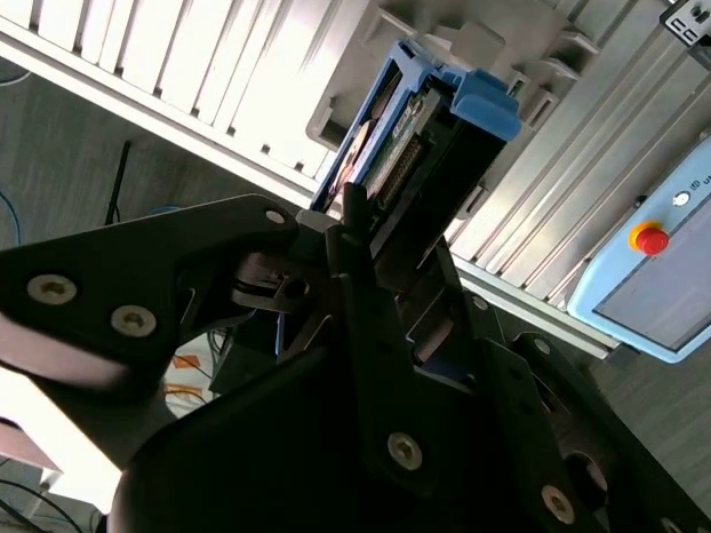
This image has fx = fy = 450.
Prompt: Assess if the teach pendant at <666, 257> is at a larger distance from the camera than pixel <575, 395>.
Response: yes

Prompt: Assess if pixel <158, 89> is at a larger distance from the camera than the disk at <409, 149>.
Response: yes

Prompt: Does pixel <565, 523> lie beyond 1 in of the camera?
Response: yes

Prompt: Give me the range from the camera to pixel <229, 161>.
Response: It's about 0.487 m away.

